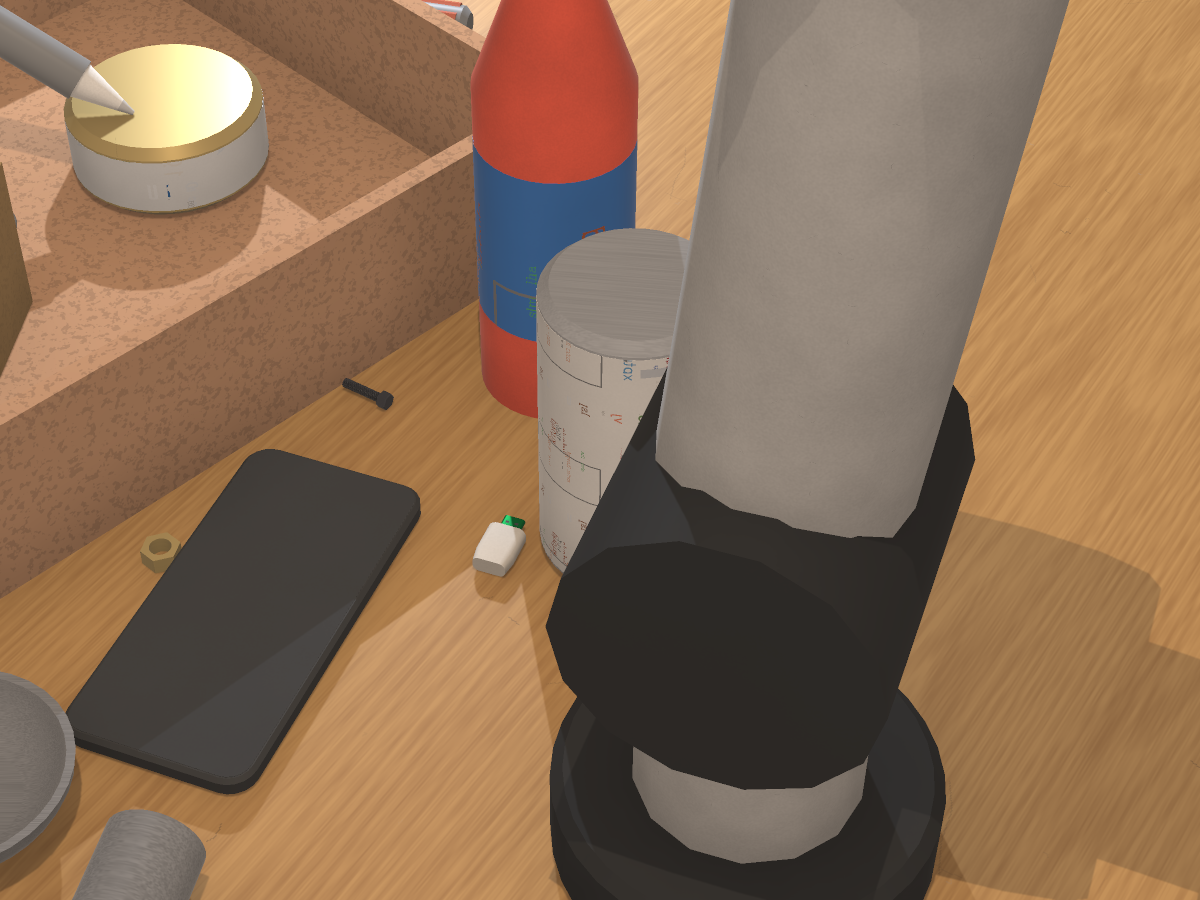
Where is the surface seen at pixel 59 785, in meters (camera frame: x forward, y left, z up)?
(0.708, 0.173, -0.107)

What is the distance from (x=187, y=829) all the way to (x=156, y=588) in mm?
124

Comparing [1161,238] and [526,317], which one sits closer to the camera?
[526,317]

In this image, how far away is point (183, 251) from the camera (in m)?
0.932

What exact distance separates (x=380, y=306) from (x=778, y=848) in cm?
30.2

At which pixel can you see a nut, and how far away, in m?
(158, 546), 0.810 m

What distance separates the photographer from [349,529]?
81.0cm

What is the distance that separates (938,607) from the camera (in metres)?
0.796

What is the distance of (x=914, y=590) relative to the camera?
0.597 metres

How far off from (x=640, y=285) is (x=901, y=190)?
0.819 feet

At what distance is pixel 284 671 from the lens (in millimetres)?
761

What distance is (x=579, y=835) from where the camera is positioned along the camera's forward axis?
0.681 metres

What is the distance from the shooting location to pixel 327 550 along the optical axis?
80.2cm

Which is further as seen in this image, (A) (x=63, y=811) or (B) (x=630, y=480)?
(A) (x=63, y=811)

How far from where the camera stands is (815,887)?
2.190ft

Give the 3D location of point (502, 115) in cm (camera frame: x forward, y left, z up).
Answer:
(77.2, 3.4, 11.6)

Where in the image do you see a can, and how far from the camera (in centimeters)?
[170,130], 93.5 centimeters

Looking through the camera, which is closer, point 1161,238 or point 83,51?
point 1161,238

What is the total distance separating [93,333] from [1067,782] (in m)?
0.423
